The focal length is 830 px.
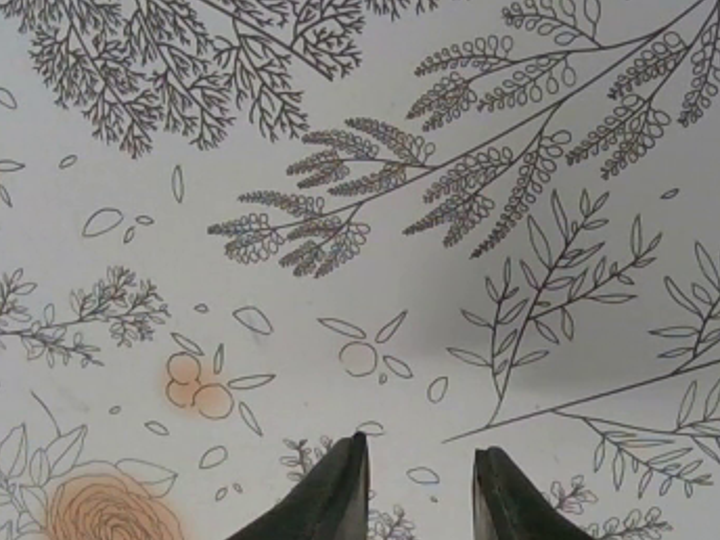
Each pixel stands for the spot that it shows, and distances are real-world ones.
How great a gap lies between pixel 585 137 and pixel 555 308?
1.28 inches

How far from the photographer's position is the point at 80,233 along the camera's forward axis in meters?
0.185

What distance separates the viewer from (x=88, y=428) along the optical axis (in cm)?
19.9

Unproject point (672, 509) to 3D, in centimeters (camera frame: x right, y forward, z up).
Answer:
(6.4, 15.9, -4.9)

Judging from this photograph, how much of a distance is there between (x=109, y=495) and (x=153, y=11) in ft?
0.369

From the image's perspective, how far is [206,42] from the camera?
0.541ft

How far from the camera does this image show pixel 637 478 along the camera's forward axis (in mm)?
160

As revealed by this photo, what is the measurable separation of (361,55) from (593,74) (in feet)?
0.139

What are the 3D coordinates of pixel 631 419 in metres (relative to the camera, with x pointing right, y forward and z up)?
(0.054, 0.157, -0.029)

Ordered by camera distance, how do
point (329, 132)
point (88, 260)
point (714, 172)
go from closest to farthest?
point (714, 172), point (329, 132), point (88, 260)

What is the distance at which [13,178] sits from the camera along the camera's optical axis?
7.35 inches

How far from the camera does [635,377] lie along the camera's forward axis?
0.155m

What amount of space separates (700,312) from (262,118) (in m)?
0.091

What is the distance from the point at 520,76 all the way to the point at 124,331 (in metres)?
0.102

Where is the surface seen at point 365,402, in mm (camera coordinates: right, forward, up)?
(1, 174, -28)

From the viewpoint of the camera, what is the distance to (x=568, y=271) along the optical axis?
154 millimetres

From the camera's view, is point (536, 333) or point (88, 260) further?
point (88, 260)

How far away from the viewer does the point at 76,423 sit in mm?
199

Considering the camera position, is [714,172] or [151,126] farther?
[151,126]

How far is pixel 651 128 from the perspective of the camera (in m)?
0.143

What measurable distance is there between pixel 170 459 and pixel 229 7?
0.101 m

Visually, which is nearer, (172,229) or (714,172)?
(714,172)

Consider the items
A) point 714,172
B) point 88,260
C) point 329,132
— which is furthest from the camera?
point 88,260
